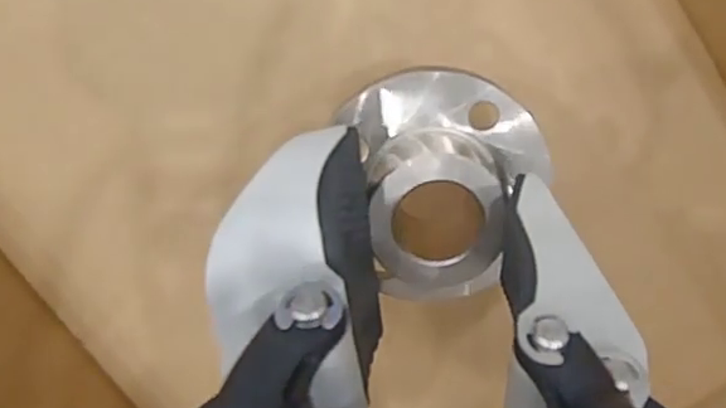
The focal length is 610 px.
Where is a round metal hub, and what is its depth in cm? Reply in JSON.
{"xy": [441, 135], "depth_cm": 14.2}
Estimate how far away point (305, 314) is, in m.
0.09
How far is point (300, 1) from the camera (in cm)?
16.2
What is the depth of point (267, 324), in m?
0.09
